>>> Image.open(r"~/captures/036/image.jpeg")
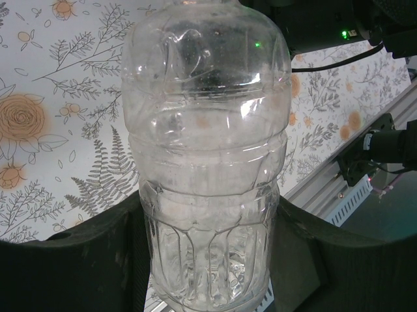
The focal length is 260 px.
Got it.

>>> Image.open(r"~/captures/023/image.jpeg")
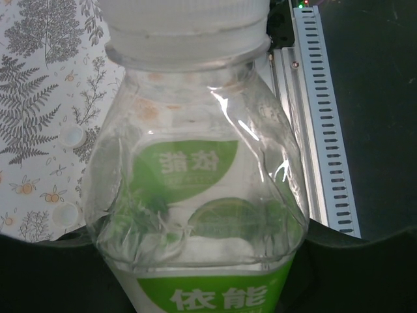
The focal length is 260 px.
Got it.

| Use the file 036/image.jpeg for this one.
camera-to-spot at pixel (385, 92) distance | 55.3cm |
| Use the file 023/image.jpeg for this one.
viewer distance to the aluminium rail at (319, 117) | 35.8cm |
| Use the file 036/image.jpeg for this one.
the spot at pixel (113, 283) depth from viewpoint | 8.4cm |
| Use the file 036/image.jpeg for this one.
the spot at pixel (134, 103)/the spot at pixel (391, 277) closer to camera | the spot at pixel (391, 277) |
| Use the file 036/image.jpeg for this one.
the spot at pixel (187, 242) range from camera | 9.8cm |
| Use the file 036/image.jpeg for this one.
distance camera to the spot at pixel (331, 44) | 16.7cm |
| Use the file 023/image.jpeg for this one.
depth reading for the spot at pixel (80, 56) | 35.8cm |
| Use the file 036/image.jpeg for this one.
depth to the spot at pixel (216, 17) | 8.9cm |
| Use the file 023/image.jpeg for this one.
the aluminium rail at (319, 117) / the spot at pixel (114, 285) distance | 35.2cm |
